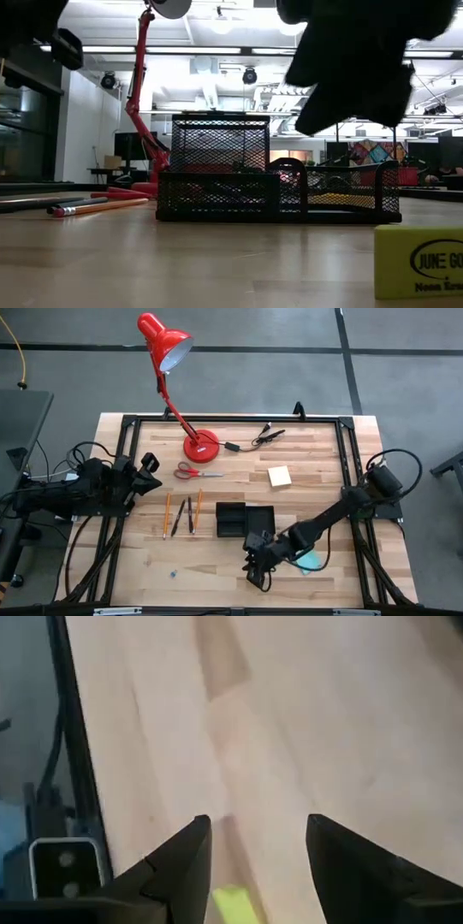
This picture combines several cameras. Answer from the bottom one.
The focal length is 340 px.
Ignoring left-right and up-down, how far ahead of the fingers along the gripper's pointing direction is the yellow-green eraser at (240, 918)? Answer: ~41 mm
